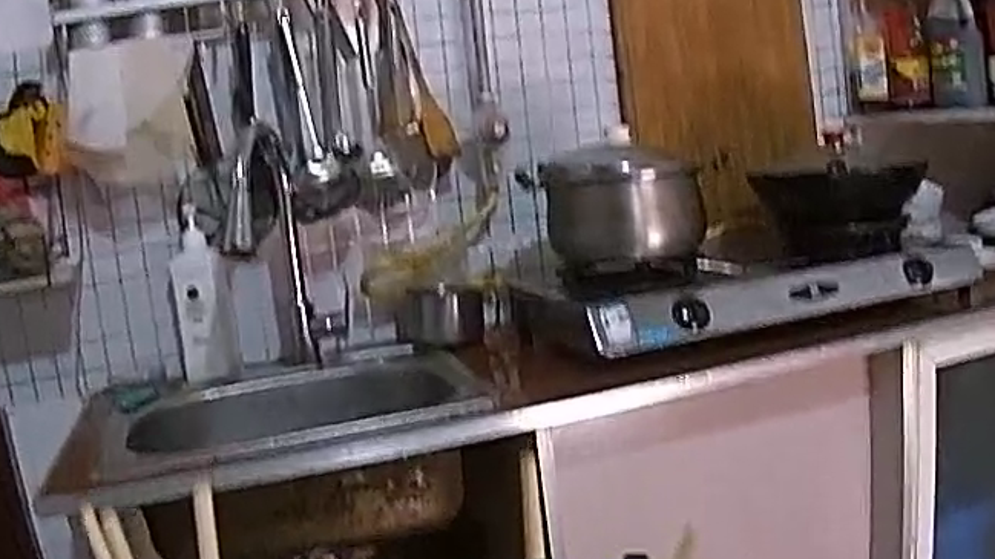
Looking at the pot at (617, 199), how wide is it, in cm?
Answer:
24.6 cm wide.
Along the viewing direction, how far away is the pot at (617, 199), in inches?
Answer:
Roughly 53.3 in.
